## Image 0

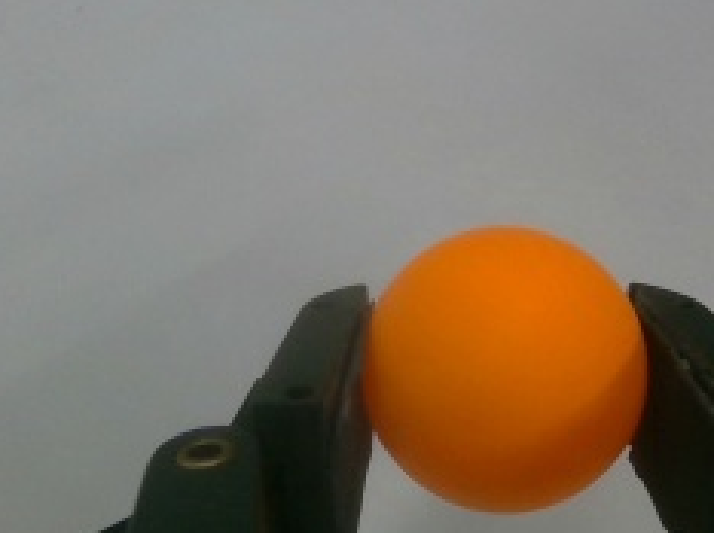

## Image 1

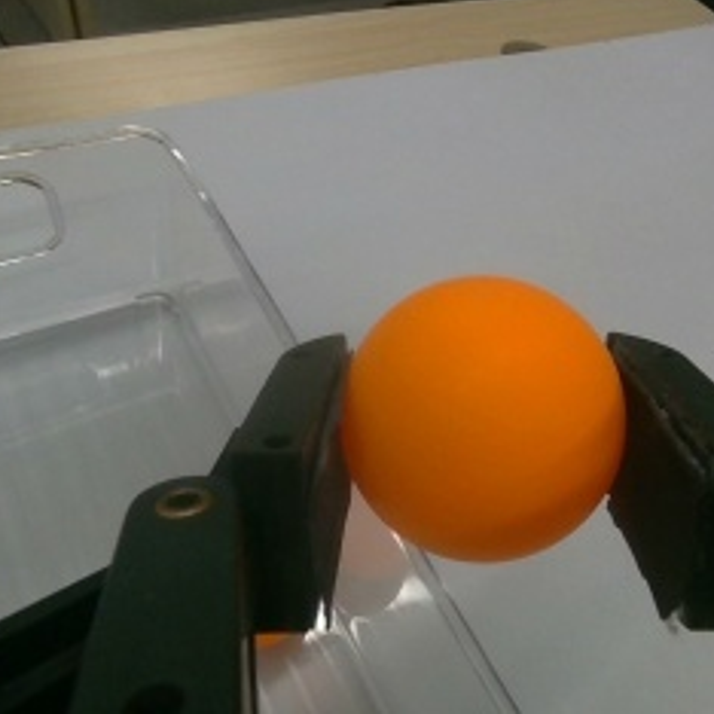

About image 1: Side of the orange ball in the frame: right.
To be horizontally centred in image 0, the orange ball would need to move left.
